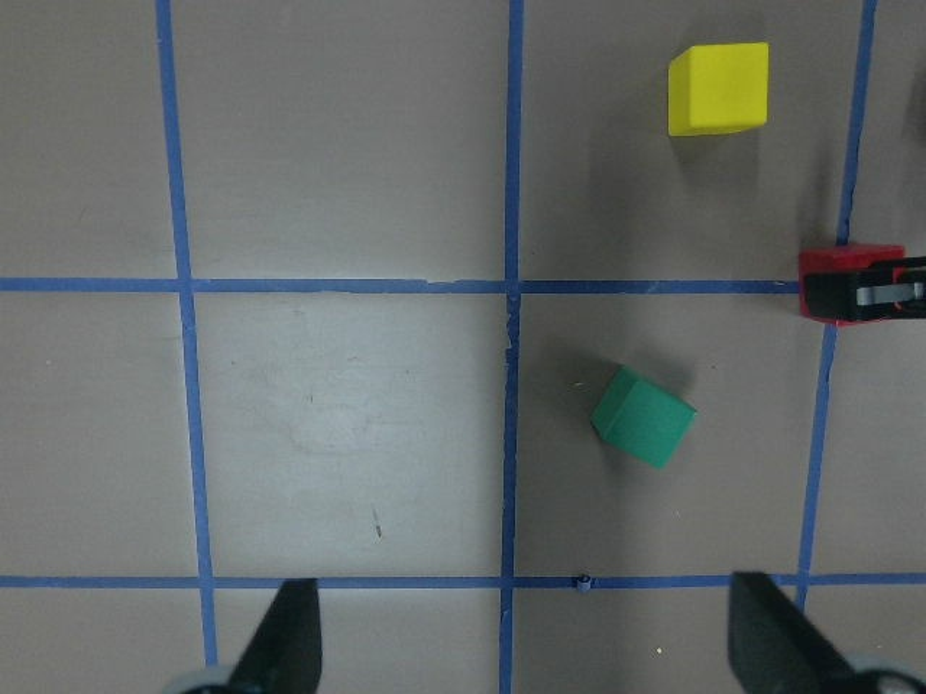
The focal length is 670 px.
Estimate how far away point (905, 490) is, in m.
0.530
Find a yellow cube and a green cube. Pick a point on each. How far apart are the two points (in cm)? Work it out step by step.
Yellow cube: at (718, 83), depth ≈ 42.0 cm
Green cube: at (638, 418), depth ≈ 45.9 cm
Offset across the image ≈ 21.8 cm
Depth offset = 45.9 - 42.0 = 3.9 cm
Distance = √(offset across the image² + depth offset²) = √(21.8² + 3.9²) = 22.1 cm
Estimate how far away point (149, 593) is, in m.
0.537
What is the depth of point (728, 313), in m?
0.500
